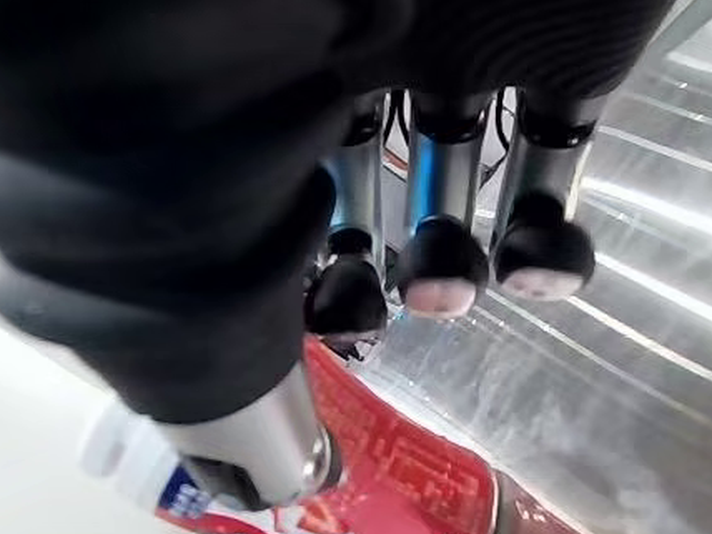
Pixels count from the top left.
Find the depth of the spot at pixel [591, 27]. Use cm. I'd say 7.7 cm.
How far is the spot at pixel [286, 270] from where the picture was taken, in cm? Roughly 6.8 cm from the viewpoint.
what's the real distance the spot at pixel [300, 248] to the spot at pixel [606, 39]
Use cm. It's about 5.6 cm.
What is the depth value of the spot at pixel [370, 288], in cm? Its depth is about 14.4 cm.
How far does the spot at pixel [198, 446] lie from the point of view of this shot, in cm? Roughly 8.6 cm from the viewpoint.
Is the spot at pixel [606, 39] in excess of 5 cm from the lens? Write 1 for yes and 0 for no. 1
